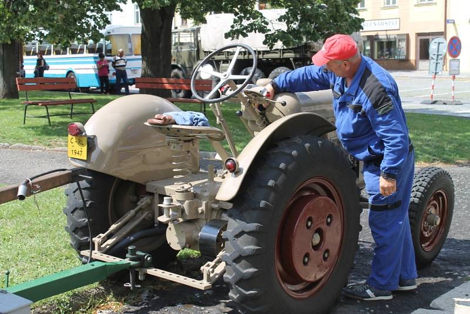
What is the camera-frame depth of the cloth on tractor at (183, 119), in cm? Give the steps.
Edges: (164, 114), (206, 117)
True size across the view ≈ 27.2 cm
Size in pixels = √((206 − 164)² + (117 − 114)²) = 42 px
Focal length ≈ 600 px
Distance from the camera = focal length × true size / size in pixels = 600 × 27.2 / 42 = 388.6 cm
